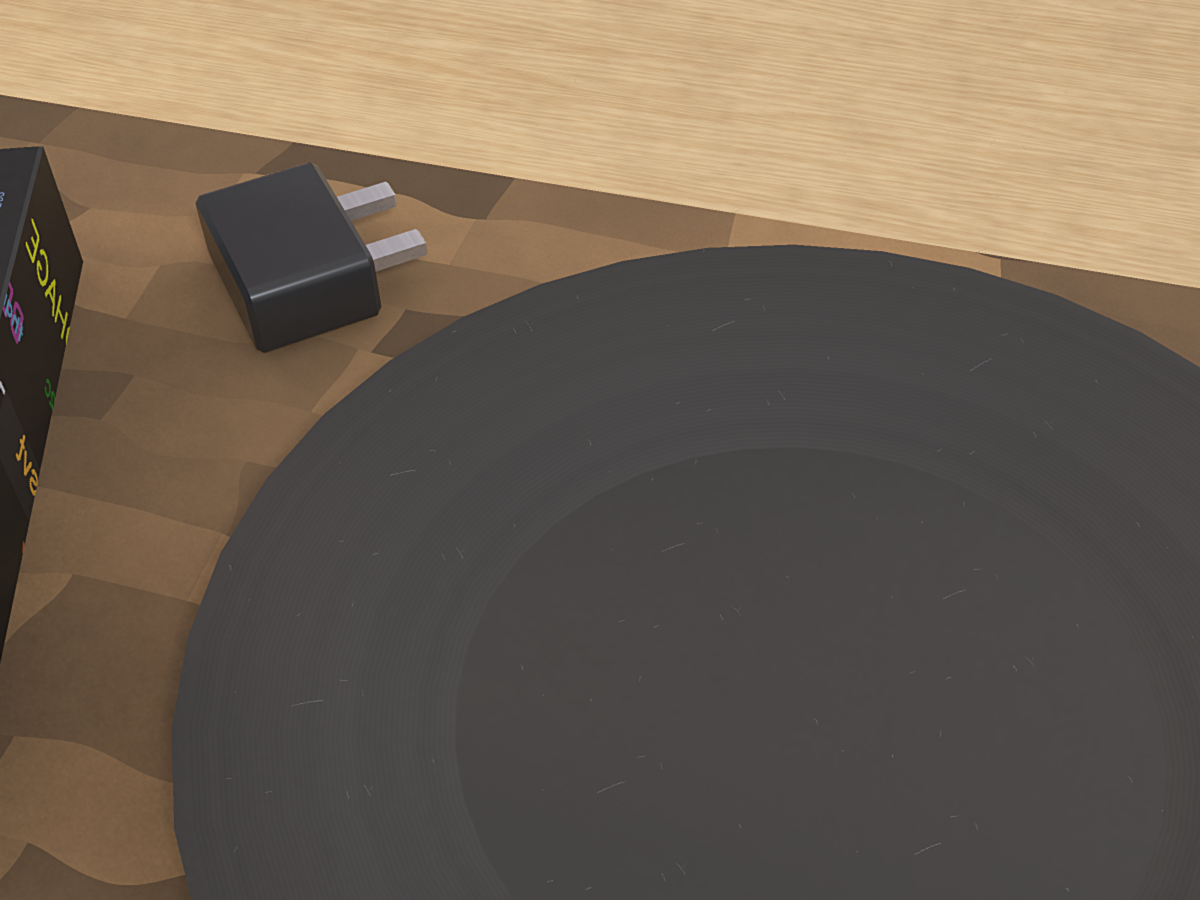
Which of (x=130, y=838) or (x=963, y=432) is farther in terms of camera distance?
(x=963, y=432)

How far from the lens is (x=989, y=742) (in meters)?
0.309

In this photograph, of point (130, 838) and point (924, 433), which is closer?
point (130, 838)

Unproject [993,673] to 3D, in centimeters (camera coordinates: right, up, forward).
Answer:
(8.0, -4.5, 32.0)

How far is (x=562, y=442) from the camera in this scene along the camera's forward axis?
359mm

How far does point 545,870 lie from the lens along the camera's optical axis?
0.961ft

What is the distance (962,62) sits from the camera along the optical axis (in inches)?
59.98

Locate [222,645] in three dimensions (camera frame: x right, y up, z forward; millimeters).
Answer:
(-74, -38, 310)

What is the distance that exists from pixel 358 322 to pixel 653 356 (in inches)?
3.16

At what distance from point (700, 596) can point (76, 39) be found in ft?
4.710

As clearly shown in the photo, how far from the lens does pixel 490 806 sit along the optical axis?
0.302 m

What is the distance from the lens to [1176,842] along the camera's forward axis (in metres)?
0.293

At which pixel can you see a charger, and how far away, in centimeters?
(299,253), 38.7 centimeters

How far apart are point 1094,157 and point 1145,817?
1219 mm

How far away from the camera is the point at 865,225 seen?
1363 mm

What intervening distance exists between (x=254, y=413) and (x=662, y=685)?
12.7 cm

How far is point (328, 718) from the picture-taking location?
307 mm

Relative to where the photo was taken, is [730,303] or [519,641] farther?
[730,303]
